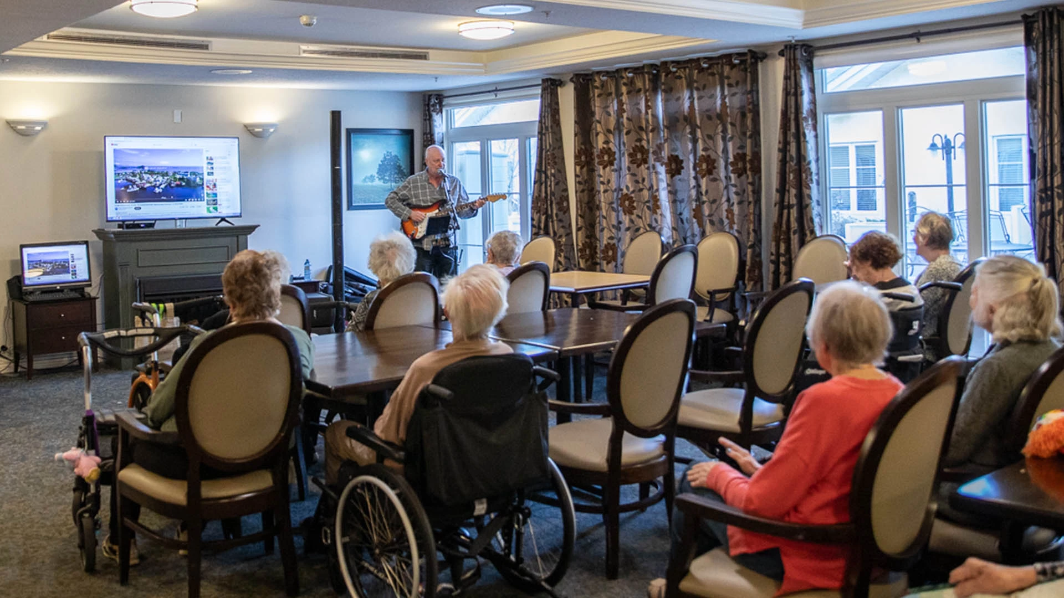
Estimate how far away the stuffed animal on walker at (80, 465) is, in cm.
331.8
